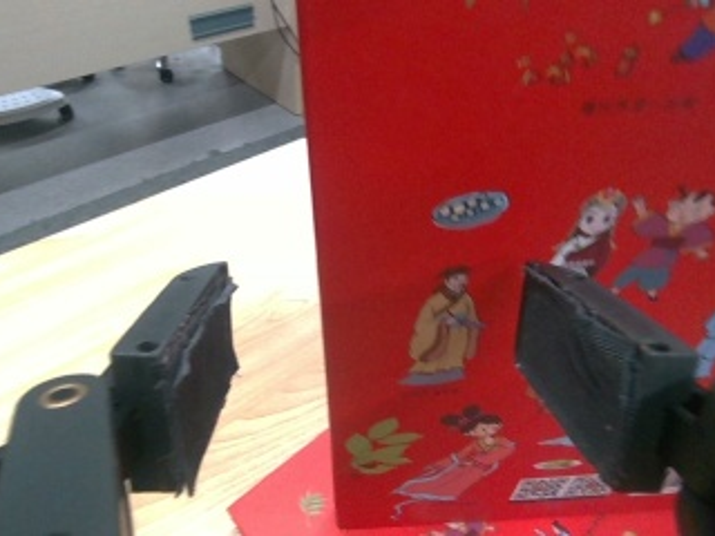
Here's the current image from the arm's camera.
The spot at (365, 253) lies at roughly 12.1 cm from the camera.
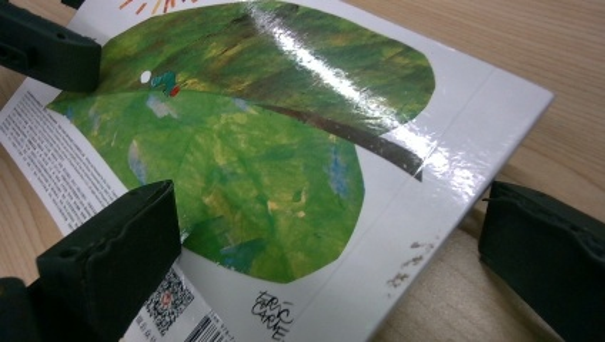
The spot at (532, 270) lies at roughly 6.7 cm from the camera.
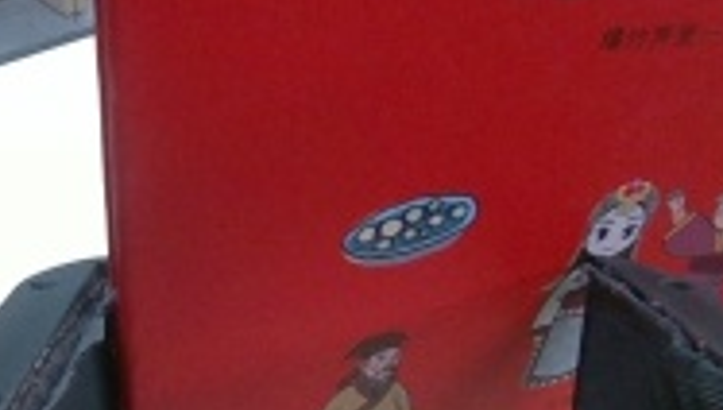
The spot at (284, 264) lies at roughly 8.4 cm from the camera.
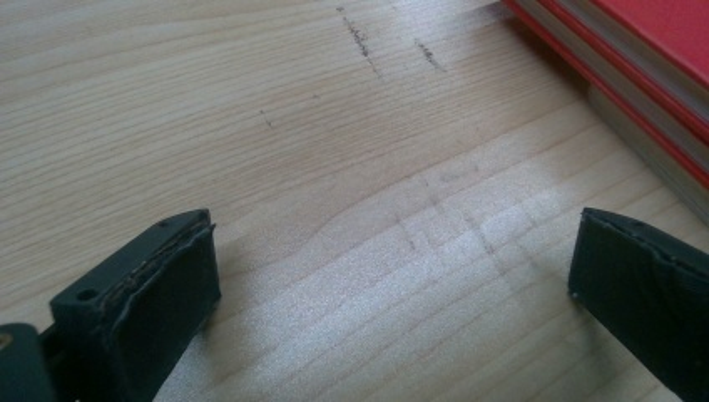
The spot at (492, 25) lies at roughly 14.0 cm from the camera.
